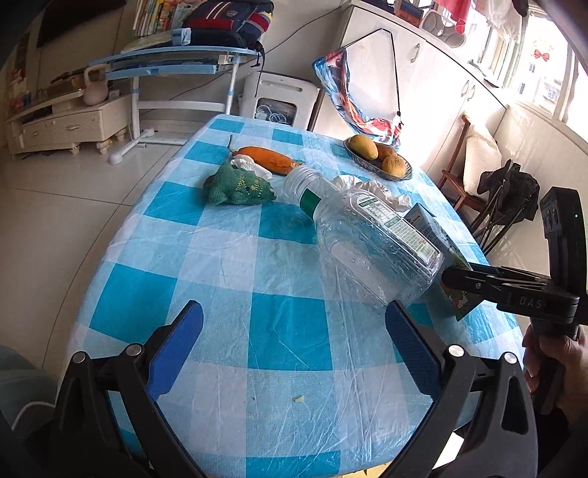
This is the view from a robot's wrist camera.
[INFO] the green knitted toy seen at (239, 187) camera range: 0.204 meters
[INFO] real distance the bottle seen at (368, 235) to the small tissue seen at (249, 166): 0.153 meters
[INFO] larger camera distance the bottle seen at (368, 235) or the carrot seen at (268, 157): the carrot
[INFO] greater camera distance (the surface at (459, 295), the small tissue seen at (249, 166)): the small tissue seen at (249, 166)
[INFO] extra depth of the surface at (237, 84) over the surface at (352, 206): 0.781 meters
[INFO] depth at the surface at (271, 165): 0.272 meters
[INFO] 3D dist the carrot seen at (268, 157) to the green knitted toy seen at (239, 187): 0.087 meters
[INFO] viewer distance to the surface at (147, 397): 0.043 meters
